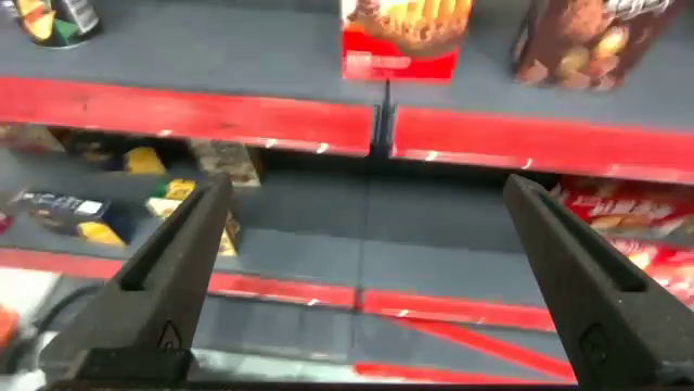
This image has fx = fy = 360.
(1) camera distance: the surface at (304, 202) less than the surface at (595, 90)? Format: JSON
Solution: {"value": false}
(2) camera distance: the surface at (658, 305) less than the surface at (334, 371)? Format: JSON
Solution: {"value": true}
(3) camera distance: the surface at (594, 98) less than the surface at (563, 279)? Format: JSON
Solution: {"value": false}
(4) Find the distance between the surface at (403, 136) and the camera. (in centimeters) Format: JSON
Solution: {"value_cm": 33.1}
